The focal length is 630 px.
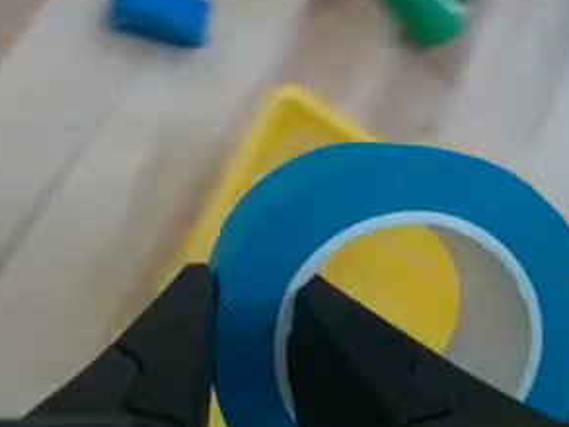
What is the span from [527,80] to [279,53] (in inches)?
5.14

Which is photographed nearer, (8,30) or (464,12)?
(8,30)

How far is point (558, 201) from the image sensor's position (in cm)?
32.1

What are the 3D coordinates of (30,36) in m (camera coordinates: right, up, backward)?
(-0.097, 0.068, -0.227)

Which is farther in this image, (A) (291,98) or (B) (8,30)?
(B) (8,30)

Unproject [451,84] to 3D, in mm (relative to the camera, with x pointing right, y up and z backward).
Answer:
(76, 60, -305)

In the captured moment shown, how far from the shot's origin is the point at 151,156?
0.780 ft

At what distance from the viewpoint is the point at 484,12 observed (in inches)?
12.61

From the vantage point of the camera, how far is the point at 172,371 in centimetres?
6.8

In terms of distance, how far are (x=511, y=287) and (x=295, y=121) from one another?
112mm

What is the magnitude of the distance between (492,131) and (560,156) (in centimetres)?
4.0

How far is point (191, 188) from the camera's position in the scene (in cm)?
24.2

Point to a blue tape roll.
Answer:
(404, 316)

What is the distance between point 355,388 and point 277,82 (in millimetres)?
210

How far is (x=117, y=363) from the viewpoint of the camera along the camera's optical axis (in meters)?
0.069

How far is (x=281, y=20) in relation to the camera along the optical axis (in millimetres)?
273

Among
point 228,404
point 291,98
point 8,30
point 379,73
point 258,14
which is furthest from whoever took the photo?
point 379,73

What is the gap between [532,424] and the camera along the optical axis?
2.49 inches
